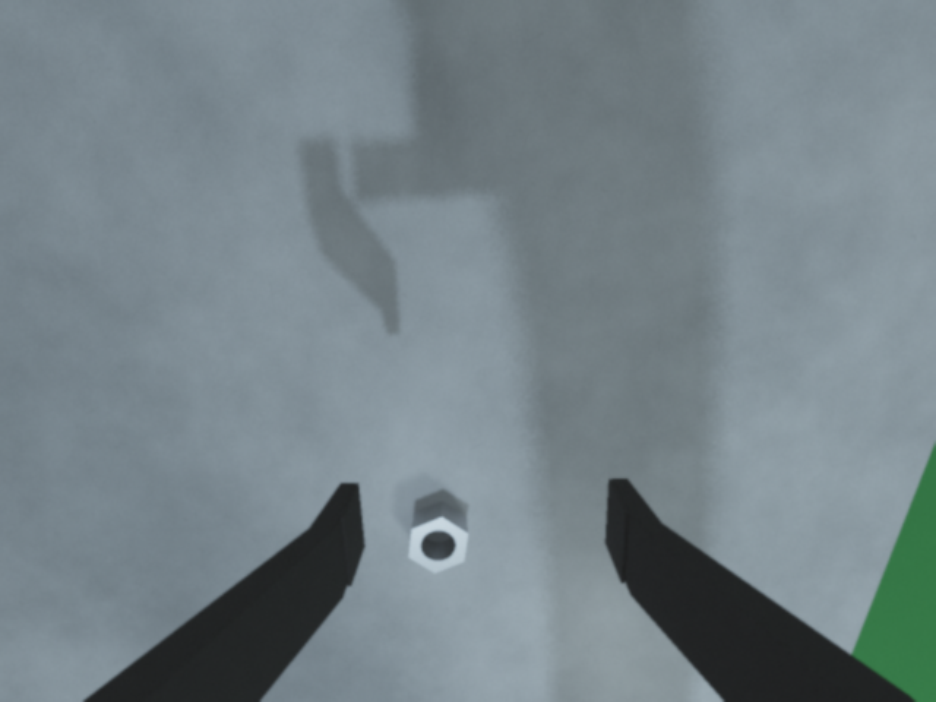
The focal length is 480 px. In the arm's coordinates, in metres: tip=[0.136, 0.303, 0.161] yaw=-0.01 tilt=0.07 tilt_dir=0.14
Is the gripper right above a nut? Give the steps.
Nut: at (443, 549)
Where the gripper would land: (467, 403)
Gap right in the image ≈ -0.013 m
Gap up in the image ≈ -0.071 m
Image right, in the arm's axes = (cos(yaw), sin(yaw)) = (cos(-0.01), sin(-0.01)) = (1.000, -0.010)
Image up, in the arm's axes = (-sin(yaw), cos(yaw)) = (0.010, 1.000)
Move = gap right × image right + gap up × image up = -0.013 × (1.000, -0.010) + (-0.071) × (0.010, 1.000) = (-0.014, -0.071) m
Goal = tip + move = (0.136, 0.303) + (-0.014, -0.071) = (0.122, 0.232) m
Length of the move = √((-0.014)² + (-0.071)²) = 0.072 m
Lined up (within 0.02 m)? 0.072 ≥ 0.02, so no
